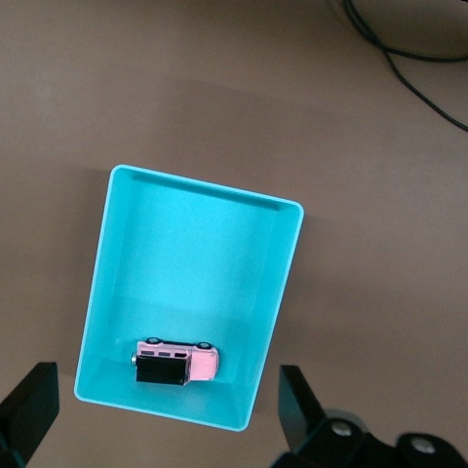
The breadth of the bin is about 0.24 m.
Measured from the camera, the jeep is 0.55 m away.
